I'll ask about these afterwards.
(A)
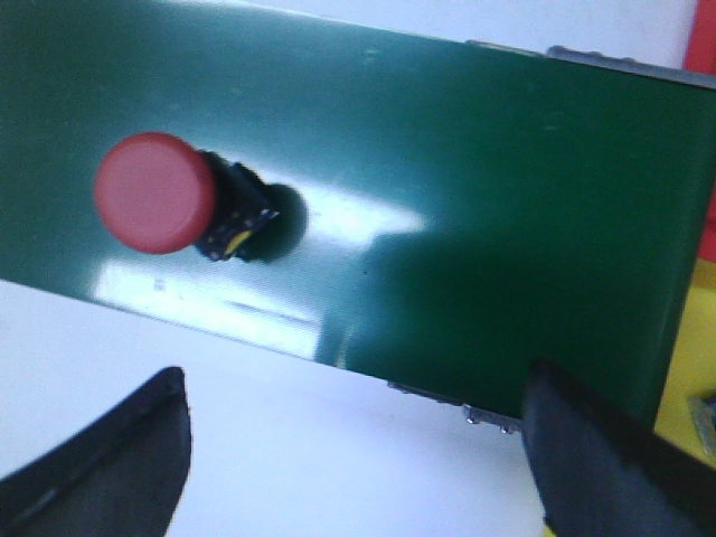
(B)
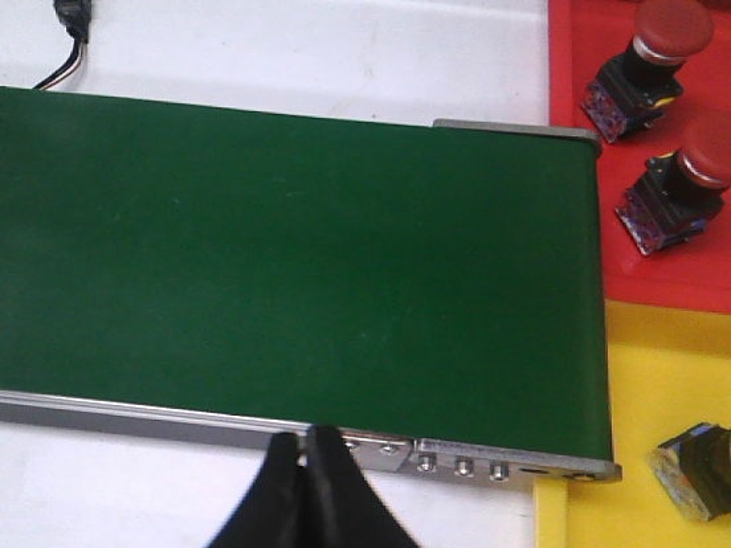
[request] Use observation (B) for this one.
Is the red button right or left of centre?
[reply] Right.
